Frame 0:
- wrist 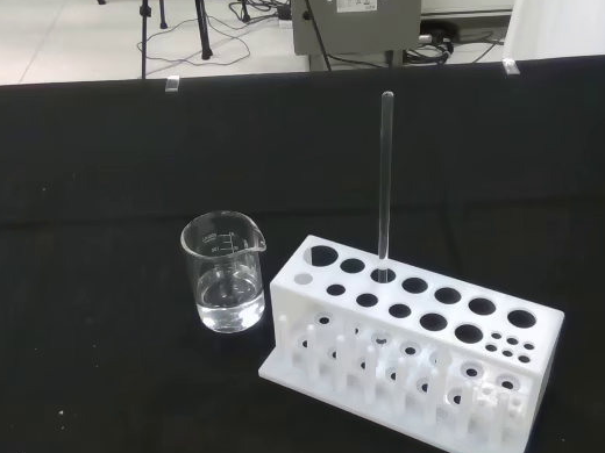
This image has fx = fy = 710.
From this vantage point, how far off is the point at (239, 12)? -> 3.127 m
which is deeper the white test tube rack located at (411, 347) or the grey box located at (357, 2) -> the grey box
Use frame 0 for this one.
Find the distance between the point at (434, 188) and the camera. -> 0.838 m
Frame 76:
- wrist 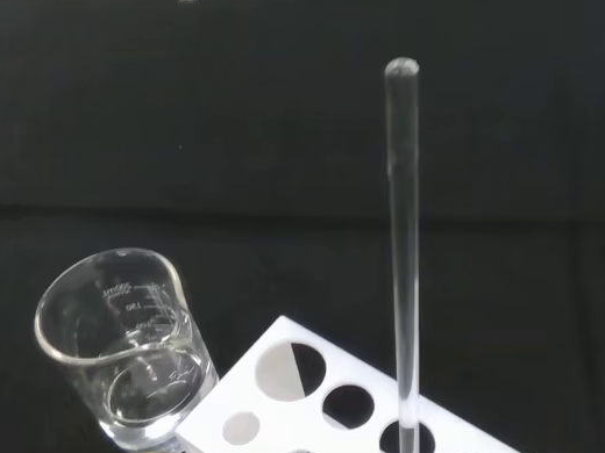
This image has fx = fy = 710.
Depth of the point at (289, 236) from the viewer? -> 0.485 m
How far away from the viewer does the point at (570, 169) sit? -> 0.496 m
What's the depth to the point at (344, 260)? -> 0.463 m
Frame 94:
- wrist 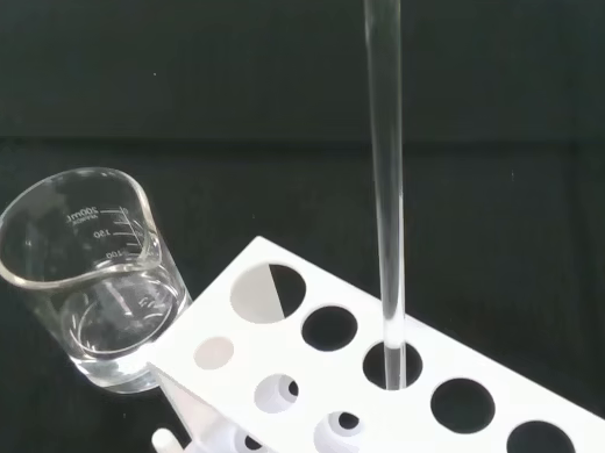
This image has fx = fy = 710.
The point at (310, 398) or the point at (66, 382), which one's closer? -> the point at (310, 398)
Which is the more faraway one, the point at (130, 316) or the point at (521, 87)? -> the point at (521, 87)
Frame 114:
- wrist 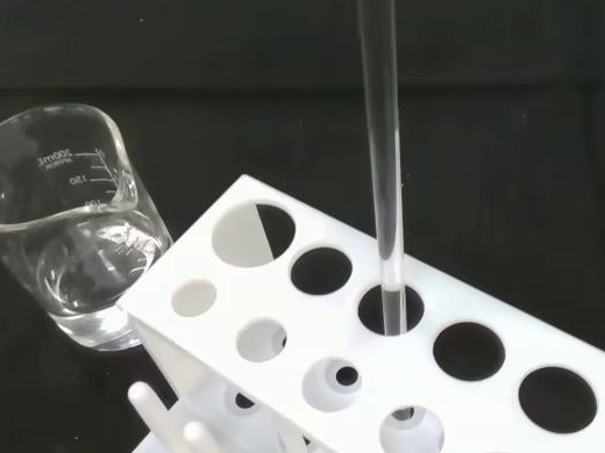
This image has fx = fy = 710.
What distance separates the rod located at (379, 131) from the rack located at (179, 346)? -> 0.103 m
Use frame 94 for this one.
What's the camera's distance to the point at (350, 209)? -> 0.425 m
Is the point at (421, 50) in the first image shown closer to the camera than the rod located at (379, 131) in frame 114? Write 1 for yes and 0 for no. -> 0
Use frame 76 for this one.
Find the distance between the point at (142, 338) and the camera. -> 0.396 m
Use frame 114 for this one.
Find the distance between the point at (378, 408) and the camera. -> 0.208 m
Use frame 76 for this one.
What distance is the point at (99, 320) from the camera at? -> 0.373 m
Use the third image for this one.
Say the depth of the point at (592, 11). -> 0.519 m
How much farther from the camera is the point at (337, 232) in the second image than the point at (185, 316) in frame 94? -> 0.201 m
